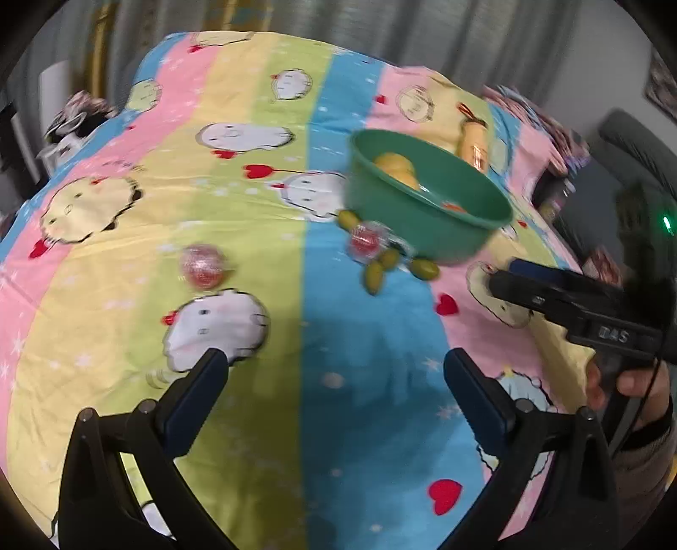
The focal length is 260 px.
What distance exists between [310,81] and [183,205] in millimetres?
401

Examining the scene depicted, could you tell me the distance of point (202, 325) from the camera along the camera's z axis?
15.4 cm

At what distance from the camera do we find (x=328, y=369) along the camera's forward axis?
155 mm

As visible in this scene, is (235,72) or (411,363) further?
(235,72)

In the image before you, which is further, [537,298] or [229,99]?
[229,99]

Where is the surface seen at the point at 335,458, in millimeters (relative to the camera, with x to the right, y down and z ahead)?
(-2, 99, 117)

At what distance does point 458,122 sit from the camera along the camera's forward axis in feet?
1.669

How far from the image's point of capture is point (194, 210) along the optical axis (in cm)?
22.3

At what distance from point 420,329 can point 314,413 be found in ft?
0.350

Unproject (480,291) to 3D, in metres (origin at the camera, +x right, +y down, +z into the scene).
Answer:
(0.149, 0.015, 0.245)

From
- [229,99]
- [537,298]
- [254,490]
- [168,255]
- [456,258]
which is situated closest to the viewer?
[254,490]

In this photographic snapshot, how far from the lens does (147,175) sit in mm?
240

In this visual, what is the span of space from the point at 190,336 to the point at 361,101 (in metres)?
0.539

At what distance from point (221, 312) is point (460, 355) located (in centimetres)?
14.8

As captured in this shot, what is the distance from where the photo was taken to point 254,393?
132mm

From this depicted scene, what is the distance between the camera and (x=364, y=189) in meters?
0.230

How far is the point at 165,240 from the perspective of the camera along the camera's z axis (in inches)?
7.45

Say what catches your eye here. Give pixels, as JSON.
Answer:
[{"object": "grey sofa", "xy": [635, 148]}]
